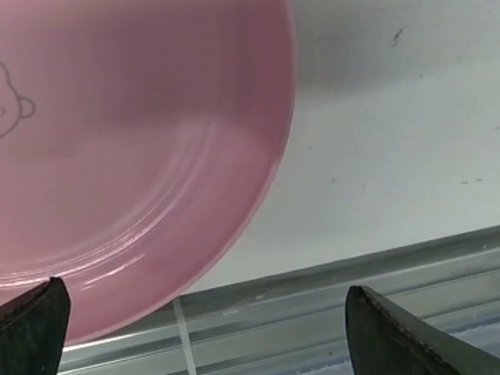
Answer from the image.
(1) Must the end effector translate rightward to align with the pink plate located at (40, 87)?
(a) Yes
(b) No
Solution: b
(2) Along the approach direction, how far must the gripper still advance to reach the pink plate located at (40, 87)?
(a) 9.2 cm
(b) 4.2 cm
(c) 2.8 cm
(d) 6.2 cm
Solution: d
